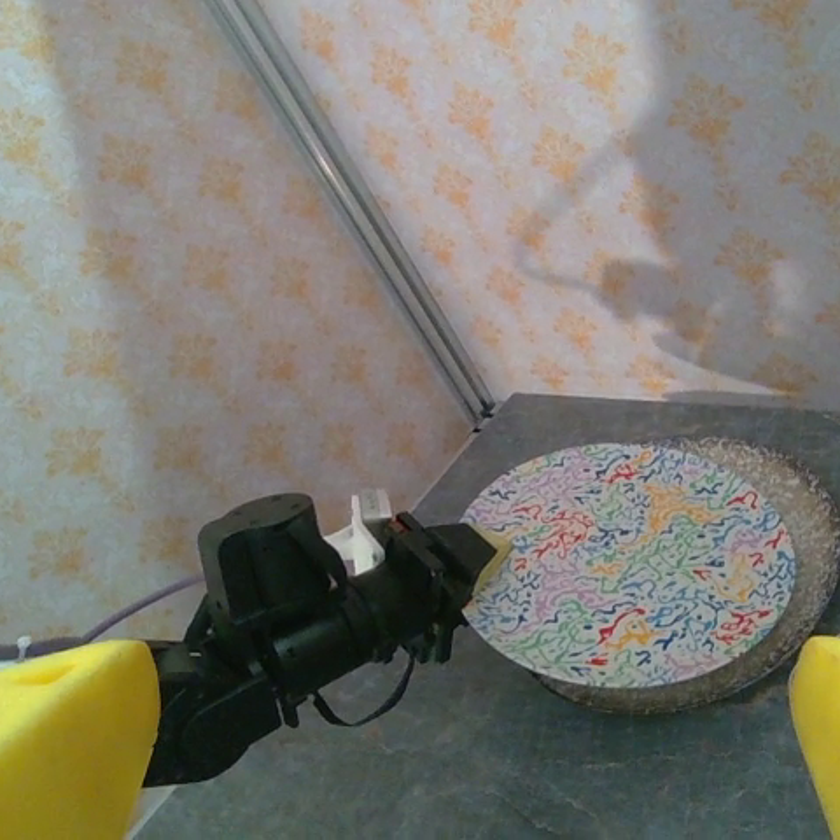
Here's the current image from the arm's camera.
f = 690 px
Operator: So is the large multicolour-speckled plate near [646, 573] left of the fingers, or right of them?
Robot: Right
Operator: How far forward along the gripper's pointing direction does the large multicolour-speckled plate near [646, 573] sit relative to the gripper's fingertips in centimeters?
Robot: 32.9 centimeters
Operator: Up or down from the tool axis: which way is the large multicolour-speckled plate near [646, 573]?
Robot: Down
